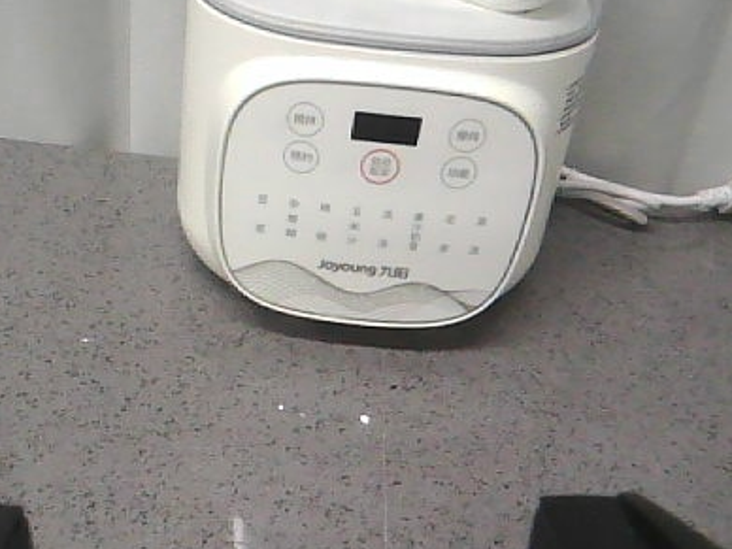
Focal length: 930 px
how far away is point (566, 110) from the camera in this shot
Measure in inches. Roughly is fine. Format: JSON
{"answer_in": 18}
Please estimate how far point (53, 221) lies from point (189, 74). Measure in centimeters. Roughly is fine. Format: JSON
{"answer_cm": 16}
